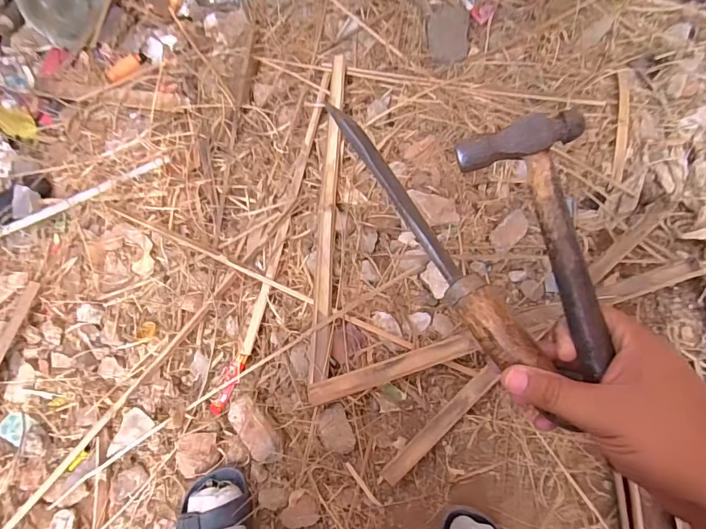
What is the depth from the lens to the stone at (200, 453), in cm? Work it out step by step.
Opposite edges: (193, 432), (193, 478)
Actual size across the view: about 7.4 cm
Size in pixels = 478 - 432 = 46 px
Focal length: about 420 px
Distance = focal length * actual size / size in pixels = 420 * 7.4 / 46 = 67.6 cm
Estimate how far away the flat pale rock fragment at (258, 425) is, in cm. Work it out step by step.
Opposite edges: (236, 398), (276, 461)
Actual size across the view: about 11.6 cm
Size in pixels = sqrt((276 - 236)^2 + (461 - 398)^2) = 75 px
Distance = focal length * actual size / size in pixels = 420 * 11.6 / 75 = 65.0 cm
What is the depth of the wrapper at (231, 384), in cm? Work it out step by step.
Opposite edges: (244, 354), (213, 415)
Actual size across the view: about 11.5 cm
Size in pixels = sqrt((244 - 213)^2 + (415 - 354)^2) = 68 px
Distance = focal length * actual size / size in pixels = 420 * 11.5 / 68 = 71.0 cm
